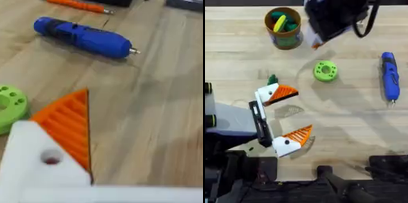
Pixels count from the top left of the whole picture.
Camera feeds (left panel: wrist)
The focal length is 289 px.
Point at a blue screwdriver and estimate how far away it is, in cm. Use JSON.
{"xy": [84, 36], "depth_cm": 55.5}
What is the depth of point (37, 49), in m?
0.564
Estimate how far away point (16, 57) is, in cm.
53.4
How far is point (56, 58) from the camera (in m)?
0.542
